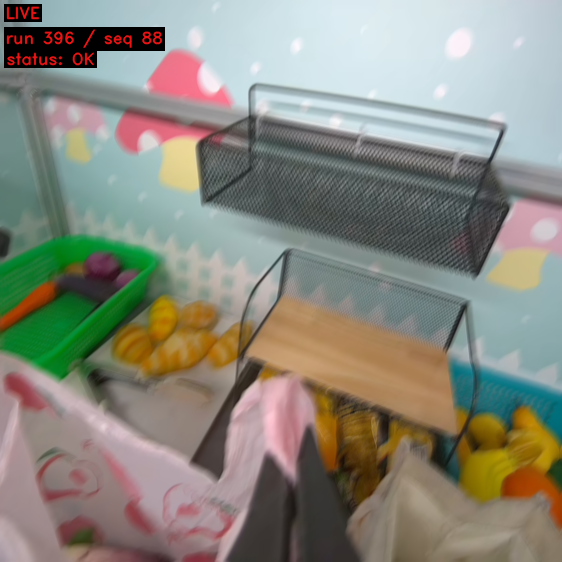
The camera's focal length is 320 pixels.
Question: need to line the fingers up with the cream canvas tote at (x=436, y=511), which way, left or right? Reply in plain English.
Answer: With the gripper as reference, the cream canvas tote at (x=436, y=511) sits to the right.

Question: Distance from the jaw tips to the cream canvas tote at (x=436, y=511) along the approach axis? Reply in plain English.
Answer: Along the tool axis, the cream canvas tote at (x=436, y=511) sits beyond the tool tip by 3.2 inches.

